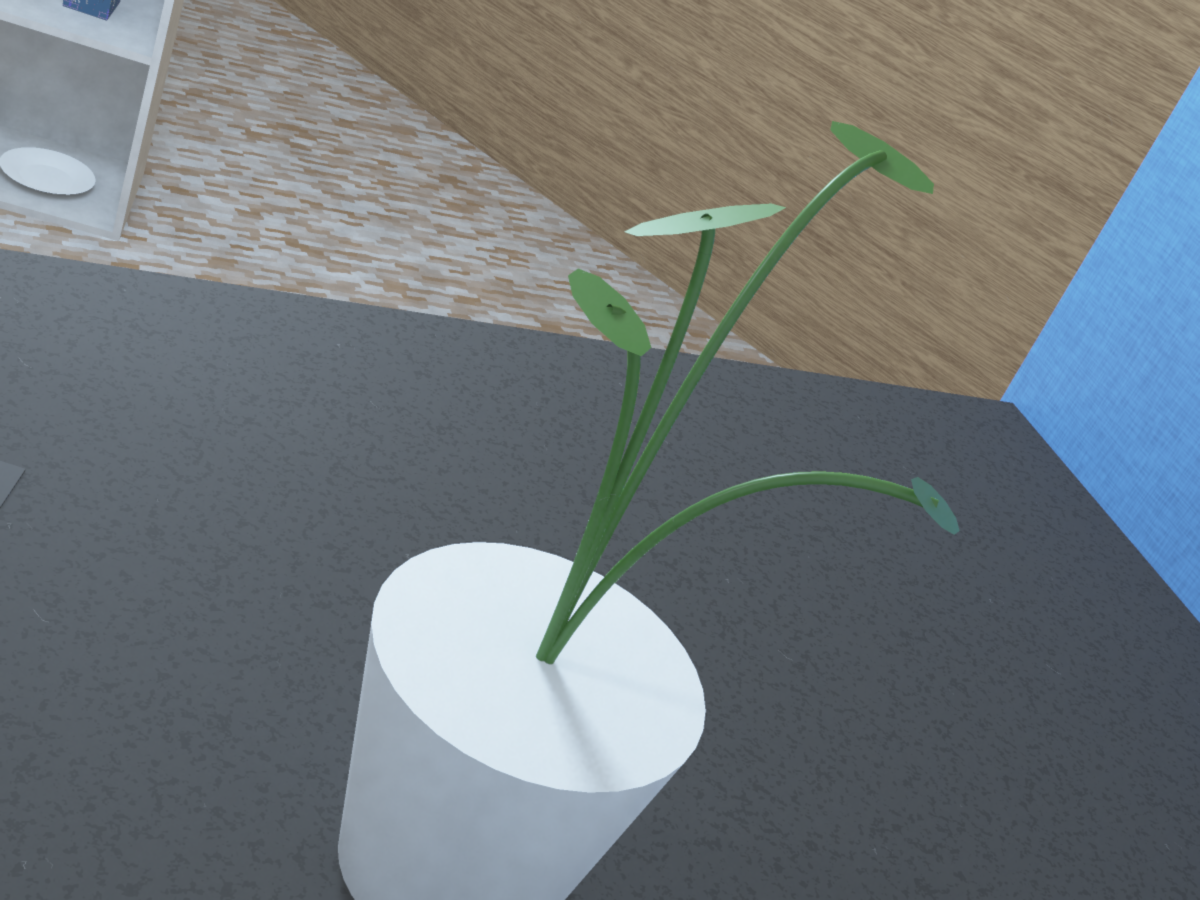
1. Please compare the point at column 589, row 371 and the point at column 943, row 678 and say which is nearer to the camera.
point at column 943, row 678
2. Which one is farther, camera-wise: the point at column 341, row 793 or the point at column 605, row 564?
point at column 605, row 564
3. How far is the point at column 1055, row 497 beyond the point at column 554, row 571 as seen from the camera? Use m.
0.452
